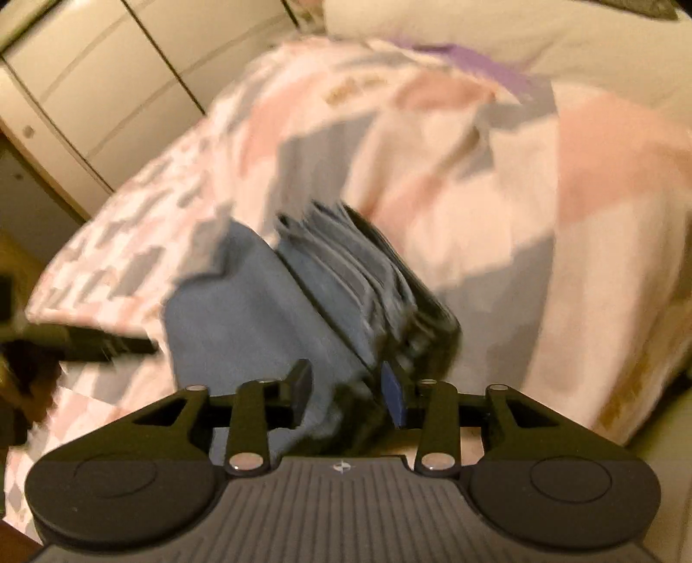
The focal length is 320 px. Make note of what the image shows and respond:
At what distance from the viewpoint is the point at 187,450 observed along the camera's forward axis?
0.056m

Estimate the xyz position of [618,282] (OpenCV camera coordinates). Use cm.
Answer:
(14.4, -0.8, 12.7)

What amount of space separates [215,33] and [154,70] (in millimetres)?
444

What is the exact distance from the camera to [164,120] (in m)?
1.632

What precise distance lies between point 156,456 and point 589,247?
0.202 meters

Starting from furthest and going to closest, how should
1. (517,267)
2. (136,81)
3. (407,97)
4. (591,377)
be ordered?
(136,81) → (407,97) → (517,267) → (591,377)

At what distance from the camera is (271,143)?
37.9 centimetres

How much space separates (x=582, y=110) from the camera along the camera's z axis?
0.541 feet

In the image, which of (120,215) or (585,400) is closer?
(585,400)

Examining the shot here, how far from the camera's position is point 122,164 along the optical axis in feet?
5.507

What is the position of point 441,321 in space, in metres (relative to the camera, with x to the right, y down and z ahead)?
(0.055, 0.014, 0.183)

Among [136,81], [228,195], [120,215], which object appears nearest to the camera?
[228,195]

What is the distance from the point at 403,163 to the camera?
283mm

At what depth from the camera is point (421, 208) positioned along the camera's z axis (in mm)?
250

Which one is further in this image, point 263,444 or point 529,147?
point 529,147

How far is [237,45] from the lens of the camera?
1484 mm

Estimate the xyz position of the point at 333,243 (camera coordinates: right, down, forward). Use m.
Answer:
(-0.010, -0.039, 0.229)

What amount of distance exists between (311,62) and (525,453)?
52.4cm

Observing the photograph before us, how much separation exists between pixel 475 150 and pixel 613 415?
0.241m

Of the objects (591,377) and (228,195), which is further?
(228,195)

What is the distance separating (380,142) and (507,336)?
0.225m

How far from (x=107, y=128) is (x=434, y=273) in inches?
91.36

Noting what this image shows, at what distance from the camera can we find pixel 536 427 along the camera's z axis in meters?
0.069
